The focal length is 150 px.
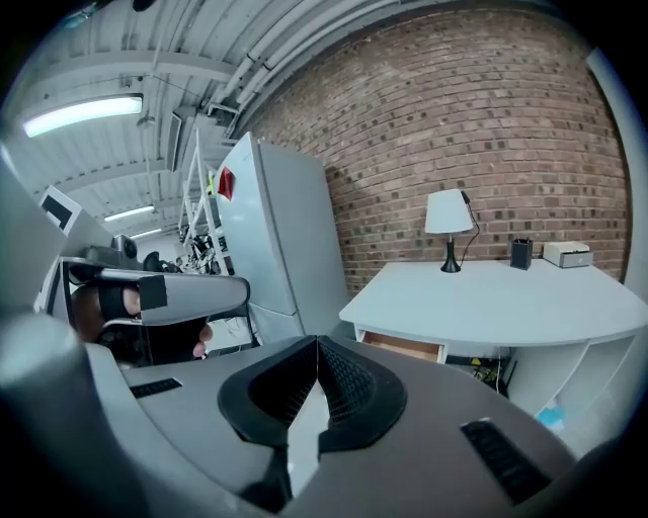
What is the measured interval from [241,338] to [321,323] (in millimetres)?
676

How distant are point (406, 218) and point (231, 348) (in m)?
1.349

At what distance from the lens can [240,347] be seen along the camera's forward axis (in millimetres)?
839

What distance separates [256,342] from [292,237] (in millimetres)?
704

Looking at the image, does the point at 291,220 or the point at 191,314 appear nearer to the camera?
the point at 191,314

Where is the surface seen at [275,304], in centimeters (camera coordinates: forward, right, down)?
(71.8, -23.1, 22.2)

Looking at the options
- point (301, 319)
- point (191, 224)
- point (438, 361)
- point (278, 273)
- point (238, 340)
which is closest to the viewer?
point (438, 361)

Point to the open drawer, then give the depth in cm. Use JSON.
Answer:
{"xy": [405, 346], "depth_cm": 50.1}

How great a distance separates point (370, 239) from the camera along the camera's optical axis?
0.948 metres

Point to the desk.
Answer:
(495, 298)

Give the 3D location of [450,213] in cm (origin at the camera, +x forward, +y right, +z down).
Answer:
(48.3, 49.8, -17.6)

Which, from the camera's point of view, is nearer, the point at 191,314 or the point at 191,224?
the point at 191,314

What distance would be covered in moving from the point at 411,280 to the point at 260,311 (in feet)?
2.697

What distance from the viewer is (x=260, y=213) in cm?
57.8

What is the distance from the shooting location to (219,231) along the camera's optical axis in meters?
1.002

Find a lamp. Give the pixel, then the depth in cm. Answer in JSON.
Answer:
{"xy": [448, 219], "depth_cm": 49.0}

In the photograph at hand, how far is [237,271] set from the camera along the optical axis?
2.894ft

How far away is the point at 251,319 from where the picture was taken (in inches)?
39.06

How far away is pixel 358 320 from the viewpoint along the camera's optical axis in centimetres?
44.6

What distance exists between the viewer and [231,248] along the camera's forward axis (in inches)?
33.07
